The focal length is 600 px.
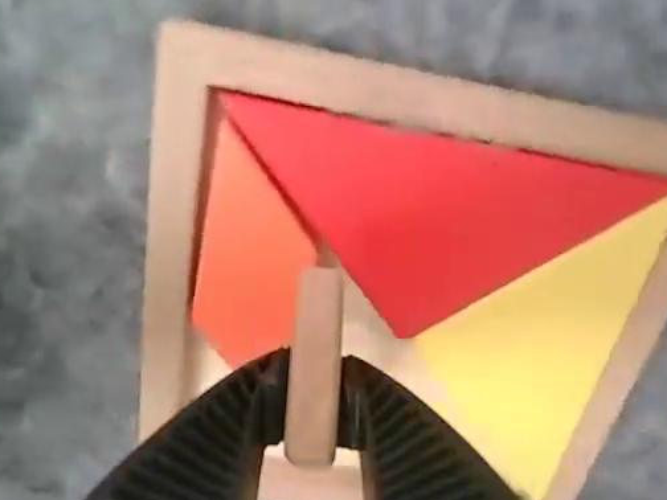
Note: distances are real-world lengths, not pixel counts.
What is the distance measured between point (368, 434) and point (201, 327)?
2.25 inches

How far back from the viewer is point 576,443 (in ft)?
0.502

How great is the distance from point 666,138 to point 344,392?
0.082m

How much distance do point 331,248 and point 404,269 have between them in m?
0.017

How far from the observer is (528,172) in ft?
0.399

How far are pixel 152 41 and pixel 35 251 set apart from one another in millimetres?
59

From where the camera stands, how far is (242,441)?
97mm

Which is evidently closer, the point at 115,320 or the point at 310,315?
the point at 310,315

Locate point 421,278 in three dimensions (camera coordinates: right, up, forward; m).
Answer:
(0.020, -0.006, 0.133)

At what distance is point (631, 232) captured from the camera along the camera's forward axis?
12.7cm

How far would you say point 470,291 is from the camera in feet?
0.439

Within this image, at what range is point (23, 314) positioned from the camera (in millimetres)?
153

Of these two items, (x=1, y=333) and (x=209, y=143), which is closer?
(x=209, y=143)

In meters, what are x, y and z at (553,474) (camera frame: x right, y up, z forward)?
(0.059, -0.061, 0.157)

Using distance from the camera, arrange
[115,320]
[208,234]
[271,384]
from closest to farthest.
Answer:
[271,384] < [208,234] < [115,320]

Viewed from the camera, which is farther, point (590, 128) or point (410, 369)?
point (410, 369)

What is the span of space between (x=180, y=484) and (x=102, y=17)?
0.092 m

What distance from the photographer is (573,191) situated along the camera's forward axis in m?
0.123

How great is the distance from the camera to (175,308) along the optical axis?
0.143 meters

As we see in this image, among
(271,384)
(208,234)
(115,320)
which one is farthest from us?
(115,320)

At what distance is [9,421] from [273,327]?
0.086 m

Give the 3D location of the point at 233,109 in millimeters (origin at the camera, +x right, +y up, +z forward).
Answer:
(-20, 28, 120)

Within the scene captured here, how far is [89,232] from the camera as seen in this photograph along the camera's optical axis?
0.143 meters
